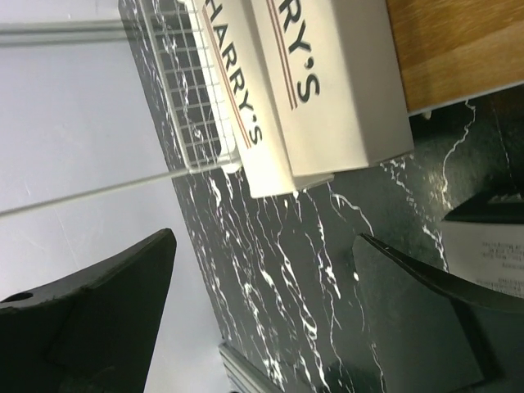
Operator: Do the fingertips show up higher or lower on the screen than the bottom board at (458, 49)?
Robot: lower
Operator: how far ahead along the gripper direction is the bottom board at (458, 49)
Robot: about 3.9 cm
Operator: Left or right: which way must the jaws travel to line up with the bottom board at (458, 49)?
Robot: right
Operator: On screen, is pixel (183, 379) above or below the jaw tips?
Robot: below
